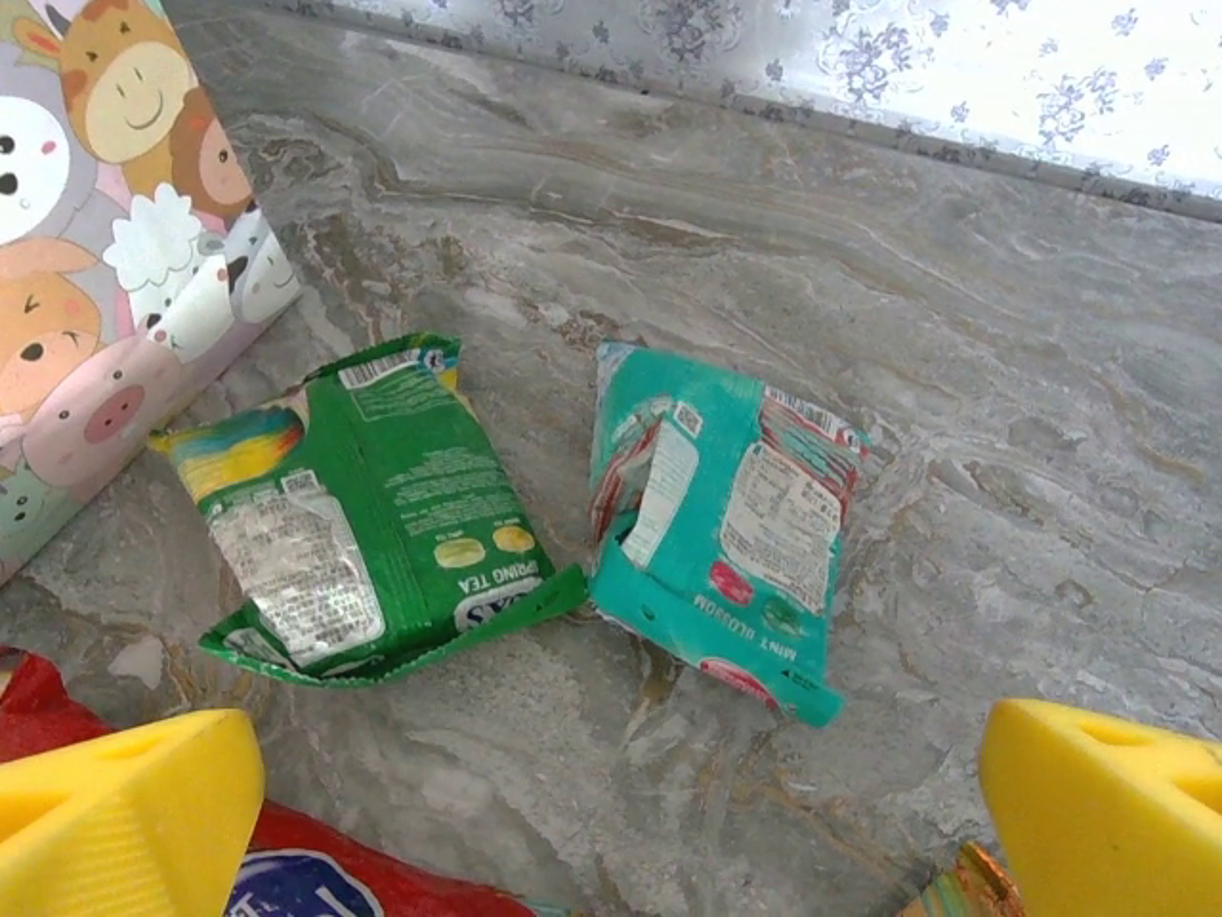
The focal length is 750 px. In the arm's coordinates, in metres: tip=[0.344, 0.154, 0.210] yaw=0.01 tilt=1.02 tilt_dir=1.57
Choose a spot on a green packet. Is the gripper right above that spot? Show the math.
Green packet: pixel (371, 530)
Spot straight below the gripper: (610, 872)
Error right in the picture ≈ -0.084 m
Error up in the picture ≈ 0.104 m
Picture right, in the arm's axes = (cos(yaw), sin(yaw)) = (cos(0.01), sin(0.01)) = (1.000, 0.010)
Picture up, in the arm's axes = (-sin(yaw), cos(yaw)) = (-0.010, 1.000)
Move = error right × picture right + error up × picture up = -0.084 × (1.000, 0.010) + 0.104 × (-0.010, 1.000) = (-0.085, 0.103) m
Target = tip + move = (0.344, 0.154) + (-0.085, 0.103) = (0.259, 0.257) m
Length of the move = √((-0.085)² + 0.103²) = 0.134 m
Lined up (within 0.02 m)? 0.134 ≥ 0.02, so no
